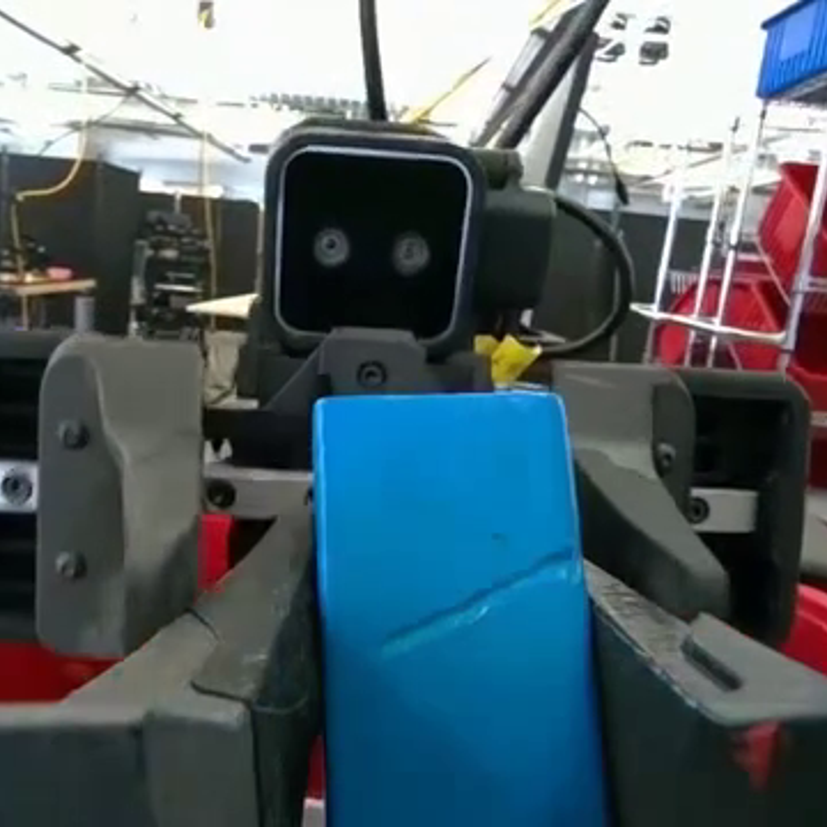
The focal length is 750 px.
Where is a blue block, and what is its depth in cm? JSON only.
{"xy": [453, 600], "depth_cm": 8.2}
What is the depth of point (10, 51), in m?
4.844
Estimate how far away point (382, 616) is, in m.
0.081
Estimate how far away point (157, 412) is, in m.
0.128
